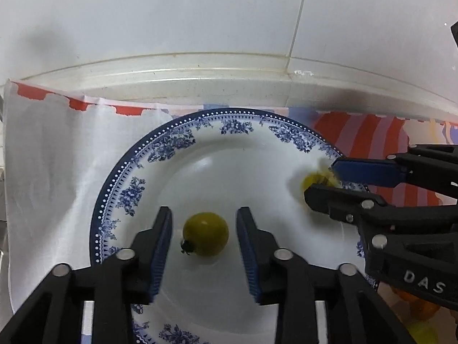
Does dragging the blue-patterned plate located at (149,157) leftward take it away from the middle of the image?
Yes
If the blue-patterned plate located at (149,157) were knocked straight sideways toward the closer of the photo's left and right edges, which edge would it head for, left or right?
Left
